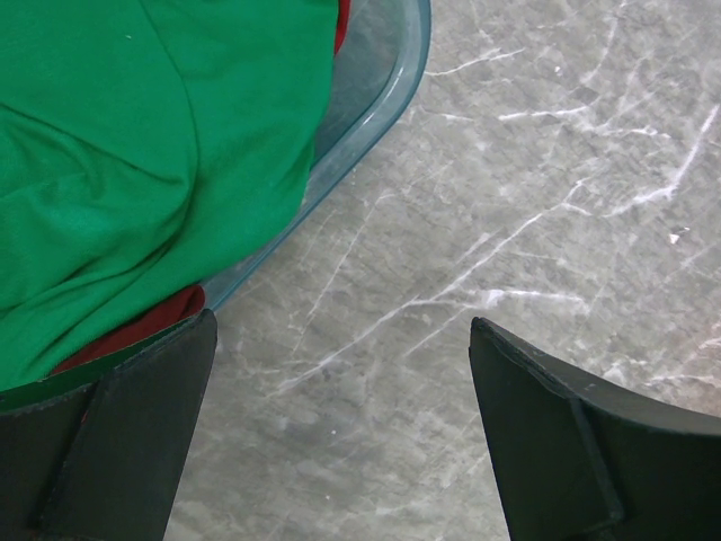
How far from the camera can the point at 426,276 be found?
1.010 ft

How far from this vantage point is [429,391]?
312 mm

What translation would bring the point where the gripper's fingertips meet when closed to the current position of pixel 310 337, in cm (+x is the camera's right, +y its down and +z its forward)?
(-2.5, 2.4, 13.6)

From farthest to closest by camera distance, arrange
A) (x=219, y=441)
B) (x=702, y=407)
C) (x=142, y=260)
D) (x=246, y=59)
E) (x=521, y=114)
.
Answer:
(x=702, y=407) → (x=521, y=114) → (x=219, y=441) → (x=246, y=59) → (x=142, y=260)

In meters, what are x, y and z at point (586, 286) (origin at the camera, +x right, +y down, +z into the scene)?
(0.182, 0.011, 0.351)

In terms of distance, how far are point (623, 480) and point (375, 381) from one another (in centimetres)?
24.2

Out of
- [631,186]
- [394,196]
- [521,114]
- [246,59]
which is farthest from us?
[631,186]

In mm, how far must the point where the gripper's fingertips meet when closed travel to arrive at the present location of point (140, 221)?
89

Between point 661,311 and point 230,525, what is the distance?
1.241 feet

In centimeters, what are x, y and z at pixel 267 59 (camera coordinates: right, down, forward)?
(-4.2, -9.9, 20.2)

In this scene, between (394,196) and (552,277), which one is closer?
(394,196)

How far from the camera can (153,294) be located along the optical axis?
0.167 m

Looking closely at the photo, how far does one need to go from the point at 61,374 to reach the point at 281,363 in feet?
0.627

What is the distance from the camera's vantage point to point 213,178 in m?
0.185

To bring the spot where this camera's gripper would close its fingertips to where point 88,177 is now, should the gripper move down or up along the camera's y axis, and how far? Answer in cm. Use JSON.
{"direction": "up", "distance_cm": 5.5}

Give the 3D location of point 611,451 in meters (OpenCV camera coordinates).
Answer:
(0.038, 0.027, 0.066)

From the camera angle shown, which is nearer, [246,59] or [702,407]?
[246,59]

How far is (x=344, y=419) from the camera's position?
294 millimetres

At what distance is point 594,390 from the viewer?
0.085 metres

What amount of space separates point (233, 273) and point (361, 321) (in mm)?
125

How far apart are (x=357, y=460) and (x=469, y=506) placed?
0.326 feet

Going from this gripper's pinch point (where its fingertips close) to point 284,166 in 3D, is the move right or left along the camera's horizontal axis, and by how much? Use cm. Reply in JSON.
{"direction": "left", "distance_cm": 2.6}

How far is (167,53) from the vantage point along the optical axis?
0.181 meters

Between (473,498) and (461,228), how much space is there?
0.201 metres

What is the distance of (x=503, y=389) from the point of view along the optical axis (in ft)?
0.379

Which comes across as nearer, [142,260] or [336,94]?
[142,260]

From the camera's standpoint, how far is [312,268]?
0.284 meters
